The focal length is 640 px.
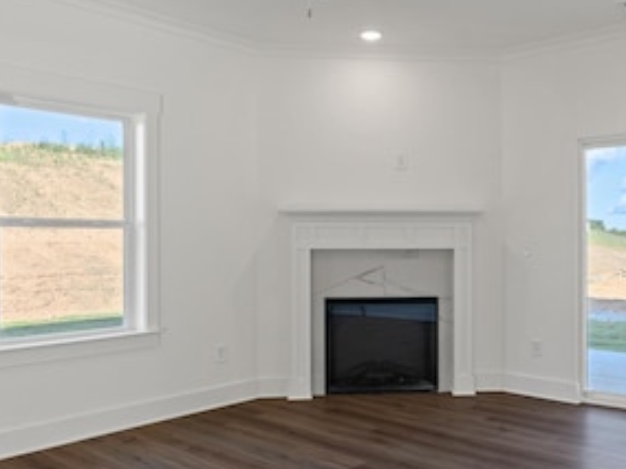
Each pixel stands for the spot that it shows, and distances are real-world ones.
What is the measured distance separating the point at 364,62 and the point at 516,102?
1.32 metres

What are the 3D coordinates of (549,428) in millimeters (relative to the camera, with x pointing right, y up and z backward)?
(1624, -1325, -4122)

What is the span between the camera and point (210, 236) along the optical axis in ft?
16.6

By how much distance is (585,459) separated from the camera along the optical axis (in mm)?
3490

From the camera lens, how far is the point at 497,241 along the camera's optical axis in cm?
527

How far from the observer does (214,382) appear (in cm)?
506

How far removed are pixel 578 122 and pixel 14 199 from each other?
13.1ft

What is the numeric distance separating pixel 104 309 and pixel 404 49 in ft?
10.1

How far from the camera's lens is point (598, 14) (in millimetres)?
4255

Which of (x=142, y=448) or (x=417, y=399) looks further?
(x=417, y=399)

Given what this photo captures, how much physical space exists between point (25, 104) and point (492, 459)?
141 inches

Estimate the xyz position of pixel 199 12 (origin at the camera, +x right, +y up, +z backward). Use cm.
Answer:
(-76, 155, -464)

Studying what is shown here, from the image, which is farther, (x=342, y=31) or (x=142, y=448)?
(x=342, y=31)

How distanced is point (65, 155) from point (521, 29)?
3.35 m

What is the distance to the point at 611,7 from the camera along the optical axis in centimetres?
412

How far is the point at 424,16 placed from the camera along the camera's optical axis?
4484mm

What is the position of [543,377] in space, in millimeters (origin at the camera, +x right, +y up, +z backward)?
(1893, -1173, -4955)

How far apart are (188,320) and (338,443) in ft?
5.15

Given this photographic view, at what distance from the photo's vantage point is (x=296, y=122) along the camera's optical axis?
534 centimetres

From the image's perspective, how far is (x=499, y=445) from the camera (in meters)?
3.81
